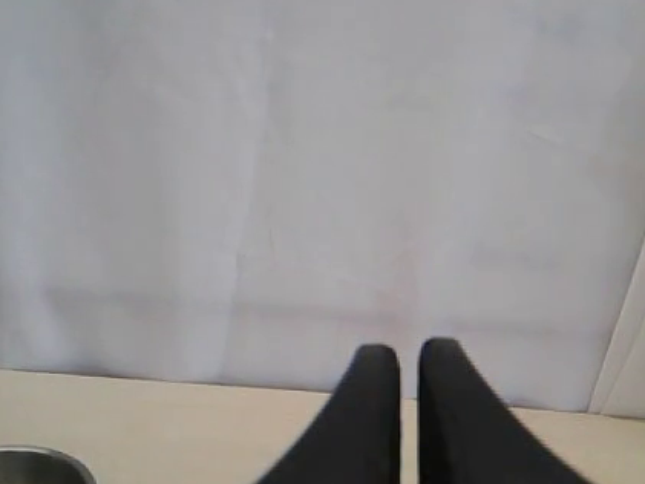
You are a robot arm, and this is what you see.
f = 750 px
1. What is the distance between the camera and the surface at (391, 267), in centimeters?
91.8cm
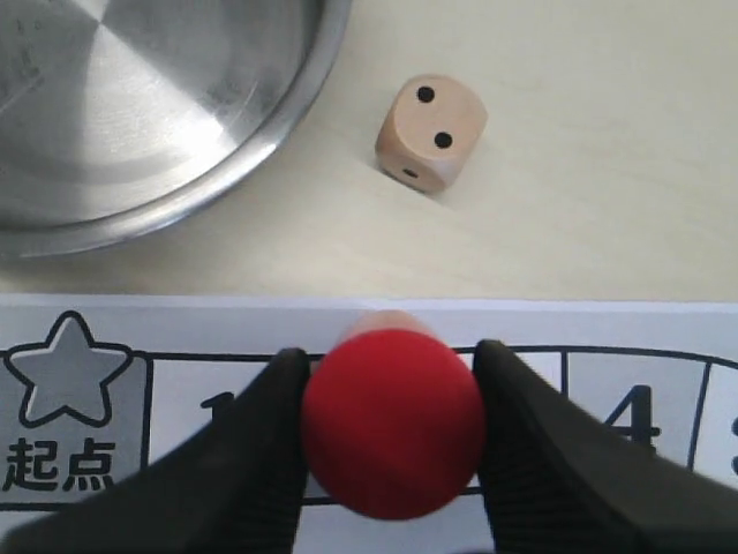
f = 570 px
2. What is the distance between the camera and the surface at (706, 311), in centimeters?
20.3cm
